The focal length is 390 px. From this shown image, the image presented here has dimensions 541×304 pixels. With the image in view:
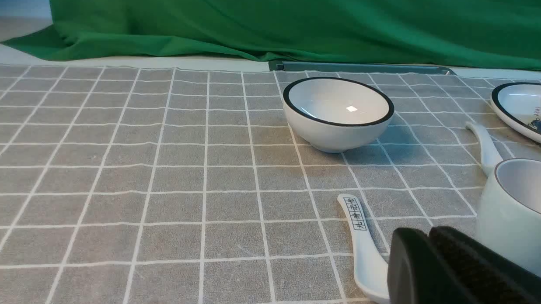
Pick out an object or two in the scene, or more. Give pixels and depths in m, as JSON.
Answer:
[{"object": "cup", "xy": [514, 213], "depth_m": 0.254}]

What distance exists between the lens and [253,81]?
559mm

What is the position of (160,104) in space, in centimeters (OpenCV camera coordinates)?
(-13.4, -5.8, 48.6)

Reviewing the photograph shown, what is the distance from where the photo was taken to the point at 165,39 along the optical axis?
0.606m

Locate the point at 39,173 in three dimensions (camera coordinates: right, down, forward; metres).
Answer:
(-0.210, 0.020, 0.360)

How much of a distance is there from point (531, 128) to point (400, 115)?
14.4cm

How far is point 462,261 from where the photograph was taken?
9.5 cm

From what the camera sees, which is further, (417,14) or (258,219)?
(417,14)

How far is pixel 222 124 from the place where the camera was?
1.495 ft

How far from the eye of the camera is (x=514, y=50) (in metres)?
0.674

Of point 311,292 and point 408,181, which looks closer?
point 311,292

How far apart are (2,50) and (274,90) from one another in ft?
1.352

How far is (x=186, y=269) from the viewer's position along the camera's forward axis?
0.927 feet

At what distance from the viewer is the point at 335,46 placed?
2.096 ft

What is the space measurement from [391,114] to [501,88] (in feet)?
0.836

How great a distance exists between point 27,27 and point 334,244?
64.9 centimetres

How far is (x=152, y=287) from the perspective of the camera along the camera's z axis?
26.9 centimetres

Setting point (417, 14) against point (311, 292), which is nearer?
point (311, 292)
